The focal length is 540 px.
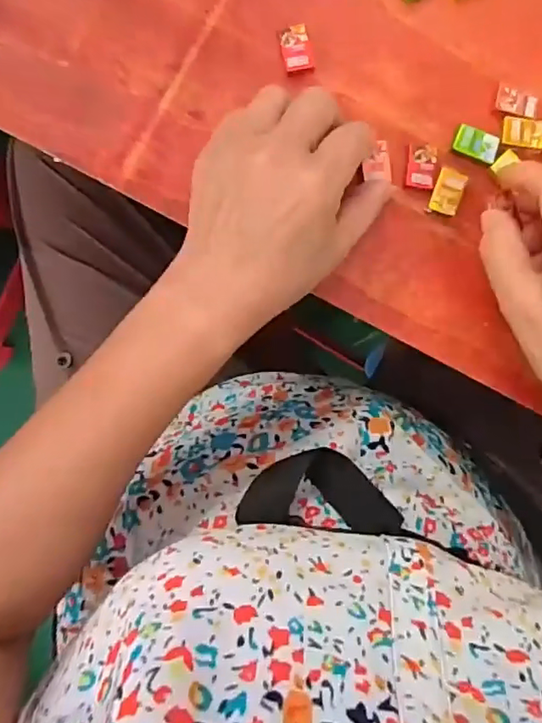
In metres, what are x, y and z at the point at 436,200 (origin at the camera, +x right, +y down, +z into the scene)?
(0.095, -0.093, 0.290)

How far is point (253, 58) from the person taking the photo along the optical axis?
281mm

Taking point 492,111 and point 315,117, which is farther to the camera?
point 492,111

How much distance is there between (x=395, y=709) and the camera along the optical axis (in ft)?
0.69

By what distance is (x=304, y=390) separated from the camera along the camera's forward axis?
15.79 inches

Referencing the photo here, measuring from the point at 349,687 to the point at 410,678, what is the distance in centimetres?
2.3

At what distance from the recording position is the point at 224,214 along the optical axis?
244mm

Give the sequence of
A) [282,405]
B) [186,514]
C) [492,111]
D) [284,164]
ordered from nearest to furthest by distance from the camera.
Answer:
[284,164] < [492,111] < [186,514] < [282,405]

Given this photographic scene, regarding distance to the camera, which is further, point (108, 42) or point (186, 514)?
point (186, 514)

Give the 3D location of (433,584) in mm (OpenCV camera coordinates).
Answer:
(72, 95, 253)

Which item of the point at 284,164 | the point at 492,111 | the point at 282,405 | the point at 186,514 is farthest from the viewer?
the point at 282,405

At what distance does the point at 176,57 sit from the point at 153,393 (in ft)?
0.60

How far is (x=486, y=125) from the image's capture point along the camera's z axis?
0.947ft

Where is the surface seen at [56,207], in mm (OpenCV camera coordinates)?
(-170, -126, 428)

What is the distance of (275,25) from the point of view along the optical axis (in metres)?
0.28

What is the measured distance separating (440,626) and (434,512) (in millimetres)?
84

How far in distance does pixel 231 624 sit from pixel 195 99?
252mm

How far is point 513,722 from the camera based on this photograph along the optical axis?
0.21 metres

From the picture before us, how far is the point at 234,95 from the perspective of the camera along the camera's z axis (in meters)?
0.28

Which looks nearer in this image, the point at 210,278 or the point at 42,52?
the point at 210,278

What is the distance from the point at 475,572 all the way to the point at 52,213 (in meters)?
0.38

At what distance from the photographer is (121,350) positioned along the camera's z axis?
10.43 inches

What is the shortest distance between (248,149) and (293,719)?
0.714ft
